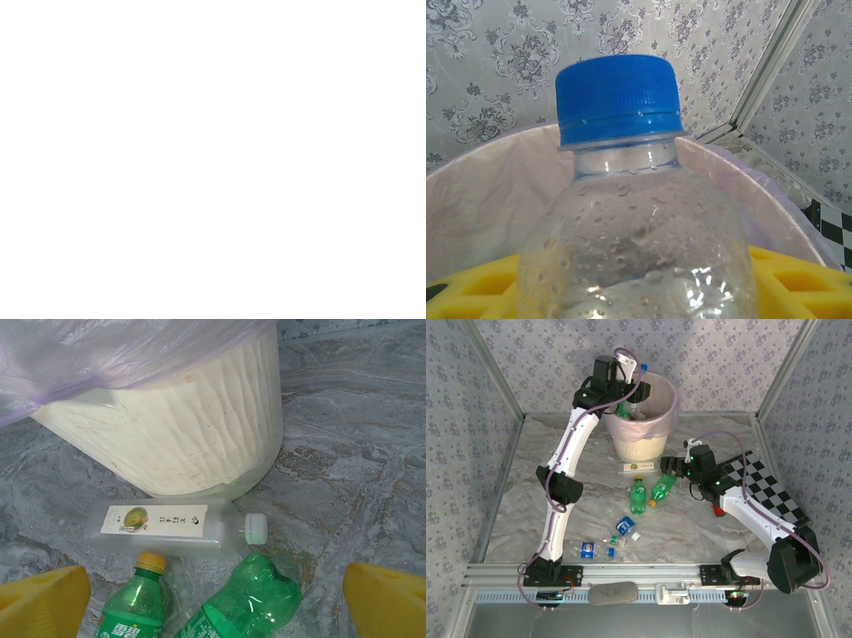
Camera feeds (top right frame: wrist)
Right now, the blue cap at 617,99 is 57 mm from the gripper tips.
